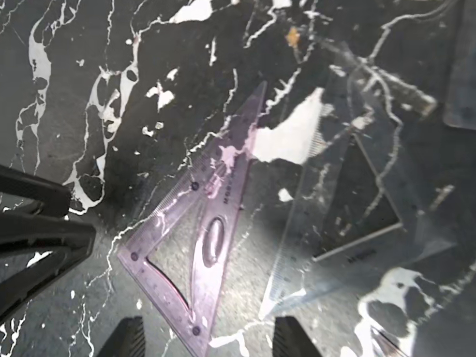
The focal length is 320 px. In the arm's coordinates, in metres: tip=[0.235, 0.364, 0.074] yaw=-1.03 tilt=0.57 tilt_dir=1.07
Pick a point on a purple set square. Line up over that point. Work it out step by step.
Purple set square: pixel (201, 216)
Spot straight below the gripper: (252, 265)
Gap right in the picture ~ -0.026 m
Gap up in the picture ~ 0.020 m
Picture right, in the arm's axes = (cos(yaw), sin(yaw)) = (cos(-1.03), sin(-1.03)) = (0.515, -0.857)
Picture up, in the arm's axes = (-sin(yaw), cos(yaw)) = (0.857, 0.515)
Move = gap right * picture right + gap up * picture up = -0.026 * (0.515, -0.857) + 0.020 * (0.857, 0.515) = (0.004, 0.033) m
New position = tip + move = (0.235, 0.364) + (0.004, 0.033) = (0.239, 0.397) m
Length of the move = sqrt(0.004**2 + 0.033**2) = 0.033 m
Lined up before the move (within 0.02 m)? 0.033 >= 0.02, so no
